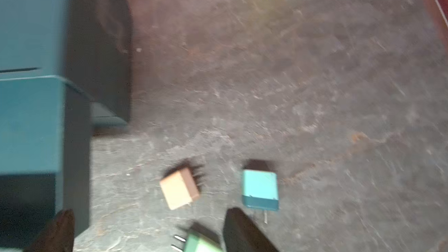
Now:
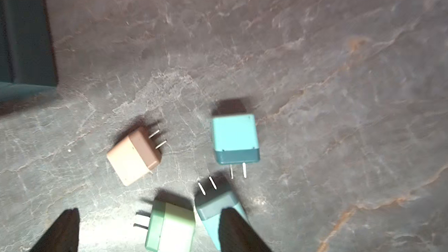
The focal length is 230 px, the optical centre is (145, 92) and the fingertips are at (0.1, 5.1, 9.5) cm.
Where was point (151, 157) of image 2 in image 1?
[195, 190]
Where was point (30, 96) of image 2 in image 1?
[106, 128]
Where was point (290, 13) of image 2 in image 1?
[306, 106]
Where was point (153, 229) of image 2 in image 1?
out of view
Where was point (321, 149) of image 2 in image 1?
[329, 214]
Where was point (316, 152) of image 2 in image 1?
[324, 215]
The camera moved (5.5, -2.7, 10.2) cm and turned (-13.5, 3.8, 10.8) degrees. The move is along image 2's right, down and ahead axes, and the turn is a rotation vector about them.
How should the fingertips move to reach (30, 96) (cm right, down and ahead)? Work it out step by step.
In image 1: (106, 128)
Lens distortion: small
Without the rotation = (106, 128) rotated by (13.5, -3.8, -10.8) degrees = (93, 82)
Shift in x = 93 − 30 = 63 px
Pixels from centre = 93 − 145 = -52 px
Depth = (focal length × move right − pixels from centre × move ahead) / shift = (230 × 5.5 − (-52) × 10.2) / 63 = (1265 − (-530.4)) / 63 = 1795.4 / 63 = 28.5 cm
Right of the camera = (x − centre x) × depth / focal length = (30 − 145) × 28.5 / 230 = -14.2 cm
Down from the camera = (y − centre y) × depth / focal length = (96 − 92) × 28.5 / 230 = 0.5 cm
Offset = (right, down, depth) − fingertips = (-14.2, 0.5, 28.5) − (0.1, 5.1, 9.5) = (-14.3, -4.6, 19.0) cm
Would closing now pinch that exact spot? no
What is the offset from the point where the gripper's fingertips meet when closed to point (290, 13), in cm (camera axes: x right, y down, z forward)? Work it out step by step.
In image 1: (306, 106)
Lens distortion: small, but non-square pixels can throw off triangulation
Depth ≈ 24.5 cm
Right of the camera ≈ 15.5 cm
Down from the camera ≈ -7.9 cm
Offset = (right, down, depth) − fingertips = (15.5, -7.9, 24.5) − (0.1, 5.1, 9.5) = (15.4, -13.0, 15.0) cm
Would closing now pinch that exact spot? no
